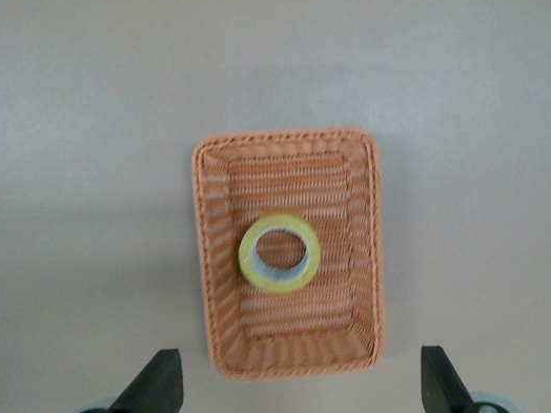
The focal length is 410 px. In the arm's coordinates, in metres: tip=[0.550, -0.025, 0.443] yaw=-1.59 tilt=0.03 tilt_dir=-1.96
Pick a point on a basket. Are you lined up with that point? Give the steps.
Basket: at (352, 215)
Going straight down, the gripper lands at: (311, 210)
Gap right in the picture: about 0.060 m
Gap up in the picture: about -0.007 m
Picture right, in the arm's axes = (cos(yaw), sin(yaw)) = (cos(-1.59), sin(-1.59)) = (-0.019, -1.000)
Picture up, in the arm's axes = (-sin(yaw), cos(yaw)) = (1.000, -0.019)
Move = gap right * picture right + gap up * picture up = 0.060 * (-0.019, -1.000) + (-0.007) * (1.000, -0.019) = (-0.008, -0.060) m
New position = tip + move = (0.550, -0.025) + (-0.008, -0.060) = (0.542, -0.085) m
Length of the move = sqrt((-0.008)^2 + (-0.060)^2) = 0.061 m
Lined up (within 0.02 m)? 0.061 >= 0.02, so no
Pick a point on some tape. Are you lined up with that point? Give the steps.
Tape: at (248, 265)
Going straight down, the gripper lands at: (311, 210)
Gap right in the picture: about -0.089 m
Gap up in the picture: about -0.073 m
Picture right, in the arm's axes = (cos(yaw), sin(yaw)) = (cos(-1.59), sin(-1.59)) = (-0.019, -1.000)
Picture up, in the arm's axes = (-sin(yaw), cos(yaw)) = (1.000, -0.019)
Move = gap right * picture right + gap up * picture up = -0.089 * (-0.019, -1.000) + (-0.073) * (1.000, -0.019) = (-0.071, 0.090) m
New position = tip + move = (0.550, -0.025) + (-0.071, 0.090) = (0.479, 0.065) m
Length of the move = sqrt((-0.071)^2 + 0.090^2) = 0.115 m
Lined up (within 0.02 m)? 0.115 >= 0.02, so no
